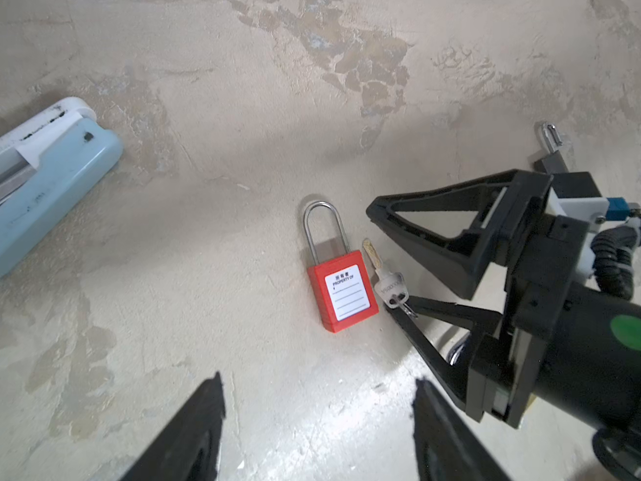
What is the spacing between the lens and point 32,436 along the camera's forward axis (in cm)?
19.2

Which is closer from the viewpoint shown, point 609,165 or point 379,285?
point 379,285

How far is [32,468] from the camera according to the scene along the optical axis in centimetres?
19.1

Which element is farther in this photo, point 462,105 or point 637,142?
point 637,142

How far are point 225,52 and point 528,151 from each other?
0.308 metres

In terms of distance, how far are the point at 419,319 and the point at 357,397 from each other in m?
0.076

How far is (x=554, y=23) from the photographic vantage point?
375 mm

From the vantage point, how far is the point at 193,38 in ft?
0.789

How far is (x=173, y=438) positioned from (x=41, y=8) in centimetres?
28.1

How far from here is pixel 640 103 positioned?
409 millimetres

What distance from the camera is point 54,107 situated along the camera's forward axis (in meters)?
0.184

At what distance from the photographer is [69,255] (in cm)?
20.5

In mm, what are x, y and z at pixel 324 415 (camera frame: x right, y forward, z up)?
(3, 245, -115)

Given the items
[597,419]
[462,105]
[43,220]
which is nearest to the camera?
[597,419]

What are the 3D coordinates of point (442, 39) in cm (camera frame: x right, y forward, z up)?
(12.2, 31.8, 19.1)

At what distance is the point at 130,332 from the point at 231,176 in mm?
115

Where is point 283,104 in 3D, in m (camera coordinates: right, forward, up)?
(-0.030, 0.258, 0.103)

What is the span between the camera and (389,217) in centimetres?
18.5

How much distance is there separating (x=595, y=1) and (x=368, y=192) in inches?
16.76

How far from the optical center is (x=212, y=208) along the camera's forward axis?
234 mm

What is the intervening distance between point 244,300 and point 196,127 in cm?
12.2

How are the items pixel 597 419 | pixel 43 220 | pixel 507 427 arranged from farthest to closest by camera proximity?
pixel 507 427
pixel 43 220
pixel 597 419

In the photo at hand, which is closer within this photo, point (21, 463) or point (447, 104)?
point (21, 463)
